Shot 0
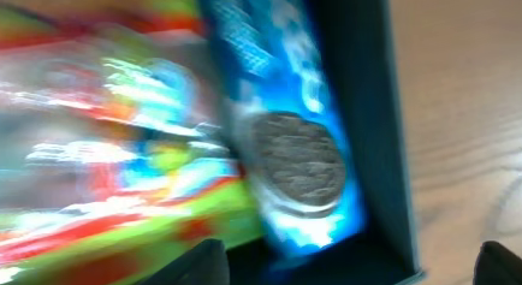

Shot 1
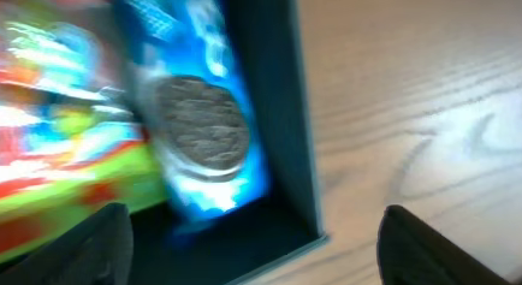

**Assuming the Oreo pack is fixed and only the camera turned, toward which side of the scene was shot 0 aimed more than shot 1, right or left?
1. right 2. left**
2

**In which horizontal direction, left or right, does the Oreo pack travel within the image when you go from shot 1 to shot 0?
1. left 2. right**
2

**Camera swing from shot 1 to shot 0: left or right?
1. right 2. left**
2

